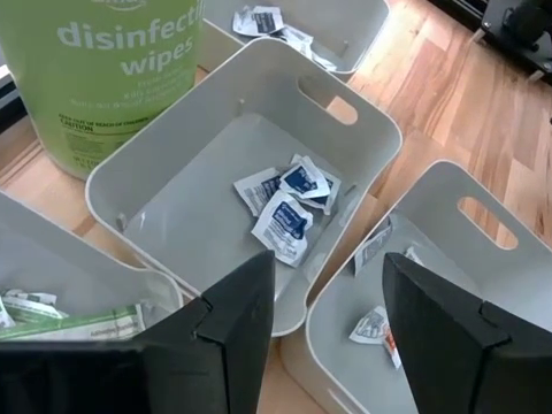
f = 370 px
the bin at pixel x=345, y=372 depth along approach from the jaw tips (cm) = 11.9
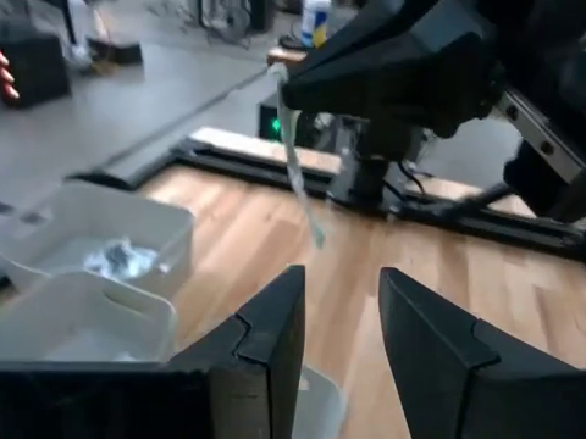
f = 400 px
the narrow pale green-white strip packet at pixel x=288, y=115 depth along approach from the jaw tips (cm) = 8.0
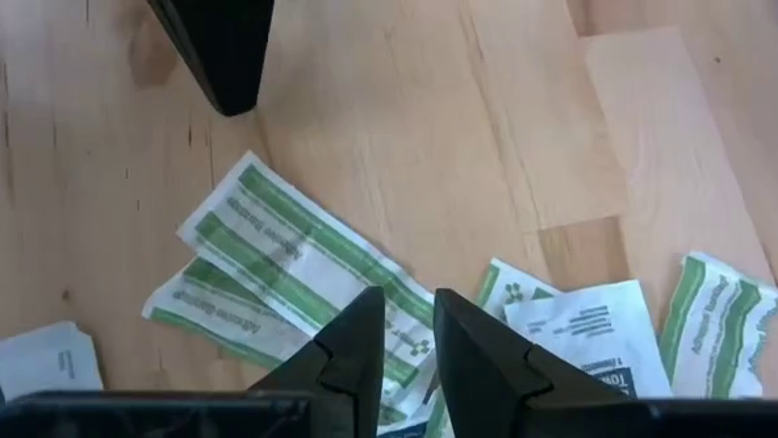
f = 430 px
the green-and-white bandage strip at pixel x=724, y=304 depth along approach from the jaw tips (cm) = 3.1
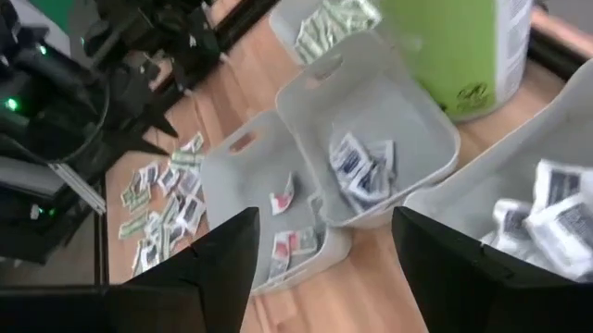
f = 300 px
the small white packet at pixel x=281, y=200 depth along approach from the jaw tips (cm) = 26.7
